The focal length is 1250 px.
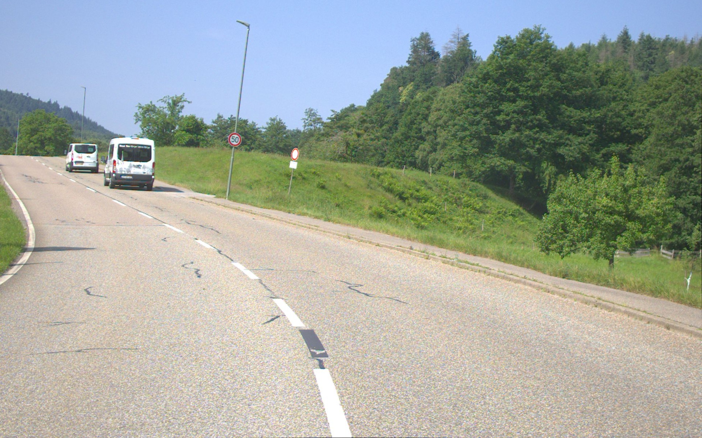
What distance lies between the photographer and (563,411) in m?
8.74

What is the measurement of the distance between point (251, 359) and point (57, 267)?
10.3 m

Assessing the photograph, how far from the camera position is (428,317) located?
1463cm

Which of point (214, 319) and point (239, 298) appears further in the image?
point (239, 298)

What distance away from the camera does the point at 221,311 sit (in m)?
15.1

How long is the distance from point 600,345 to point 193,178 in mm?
57559

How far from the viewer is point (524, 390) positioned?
9.63 m

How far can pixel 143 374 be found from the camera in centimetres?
1025

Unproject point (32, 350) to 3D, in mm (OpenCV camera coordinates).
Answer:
(-2932, 1252, 11628)

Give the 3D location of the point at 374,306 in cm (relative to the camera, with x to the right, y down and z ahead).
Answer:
(33, 115, 1578)

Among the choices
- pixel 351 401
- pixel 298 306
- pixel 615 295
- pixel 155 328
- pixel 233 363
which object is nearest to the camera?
pixel 351 401

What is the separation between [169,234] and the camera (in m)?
29.3

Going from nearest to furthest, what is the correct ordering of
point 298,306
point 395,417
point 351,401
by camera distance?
point 395,417
point 351,401
point 298,306

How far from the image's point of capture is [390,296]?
56.1 ft

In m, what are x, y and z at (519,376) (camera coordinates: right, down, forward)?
(1.41, 1.33, 10.35)

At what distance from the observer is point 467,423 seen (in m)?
8.29

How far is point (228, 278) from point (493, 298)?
4.60m

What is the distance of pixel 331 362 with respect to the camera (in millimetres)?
10969

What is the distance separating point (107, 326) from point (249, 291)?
4.21 metres

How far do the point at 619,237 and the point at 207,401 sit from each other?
40.9 metres

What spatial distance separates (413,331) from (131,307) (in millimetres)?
3942

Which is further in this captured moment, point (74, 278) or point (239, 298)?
point (74, 278)

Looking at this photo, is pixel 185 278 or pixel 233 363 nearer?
pixel 233 363
